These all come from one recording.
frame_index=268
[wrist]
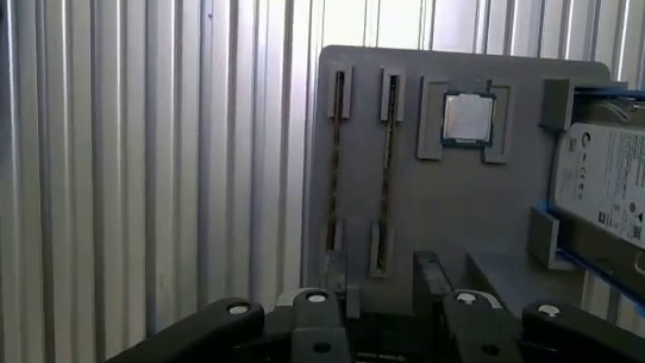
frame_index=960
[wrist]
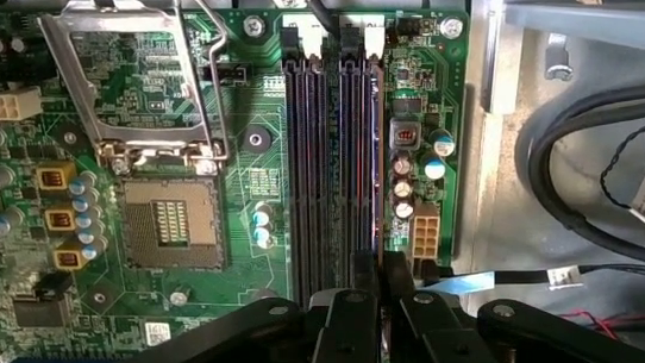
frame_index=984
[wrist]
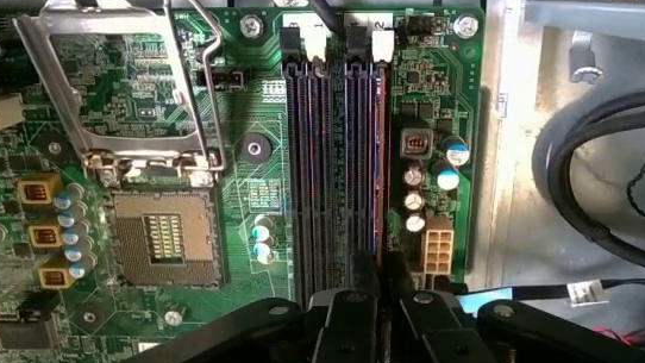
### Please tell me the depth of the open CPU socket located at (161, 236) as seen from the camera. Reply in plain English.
The open CPU socket located at (161, 236) appears at a camera distance of 182 millimeters.

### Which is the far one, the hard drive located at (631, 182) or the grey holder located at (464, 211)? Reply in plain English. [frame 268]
Of the hard drive located at (631, 182) and the grey holder located at (464, 211), the camera is farther from the grey holder.

